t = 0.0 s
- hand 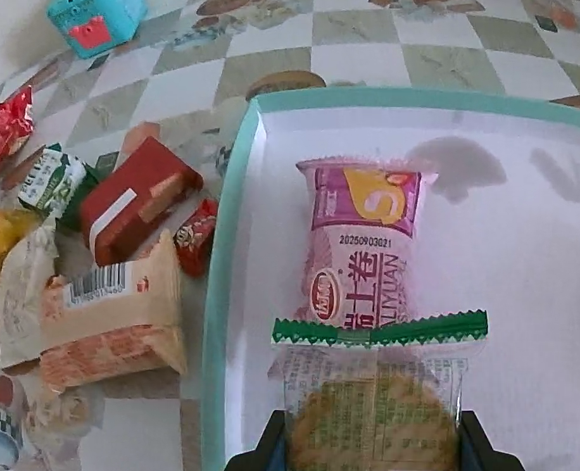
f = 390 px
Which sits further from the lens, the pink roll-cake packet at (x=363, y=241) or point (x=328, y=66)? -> Point (x=328, y=66) is further away.
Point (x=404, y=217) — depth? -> The depth is 14.8 cm.
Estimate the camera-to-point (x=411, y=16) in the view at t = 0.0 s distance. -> Looks like 28.5 cm.
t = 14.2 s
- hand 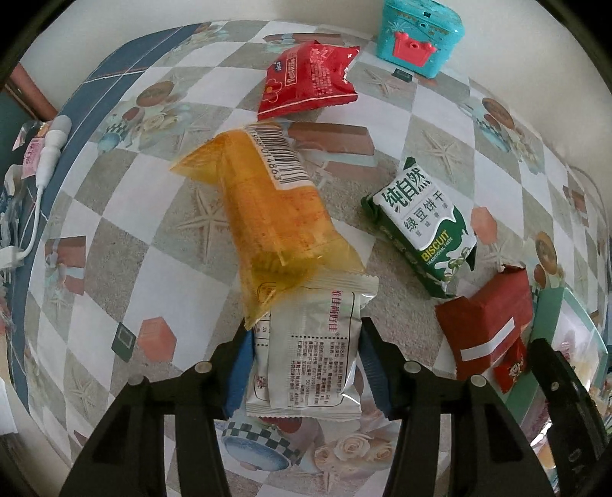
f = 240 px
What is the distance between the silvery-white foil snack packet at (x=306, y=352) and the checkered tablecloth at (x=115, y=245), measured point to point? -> About 15.2 cm apart.
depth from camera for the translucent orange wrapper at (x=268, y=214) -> Approximately 8.9 cm.
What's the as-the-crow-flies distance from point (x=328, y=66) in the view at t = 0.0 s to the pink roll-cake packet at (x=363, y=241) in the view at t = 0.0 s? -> I'd say 16.9 cm.
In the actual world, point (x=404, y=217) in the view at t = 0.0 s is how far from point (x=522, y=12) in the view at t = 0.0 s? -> I'd say 30.2 cm.
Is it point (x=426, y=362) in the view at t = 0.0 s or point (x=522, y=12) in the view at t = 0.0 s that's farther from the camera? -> It would be point (x=522, y=12) in the view at t = 0.0 s.
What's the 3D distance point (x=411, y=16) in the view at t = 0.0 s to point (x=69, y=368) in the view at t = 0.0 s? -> I get 34.4 cm.
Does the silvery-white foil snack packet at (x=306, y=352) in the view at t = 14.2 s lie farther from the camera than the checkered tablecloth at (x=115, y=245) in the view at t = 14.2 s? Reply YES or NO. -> NO
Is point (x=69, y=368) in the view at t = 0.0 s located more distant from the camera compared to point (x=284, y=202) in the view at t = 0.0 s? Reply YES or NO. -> NO
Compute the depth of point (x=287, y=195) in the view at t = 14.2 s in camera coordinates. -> Somewhere near 9.3 cm.
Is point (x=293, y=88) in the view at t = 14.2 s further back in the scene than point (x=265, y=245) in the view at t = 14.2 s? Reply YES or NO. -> YES
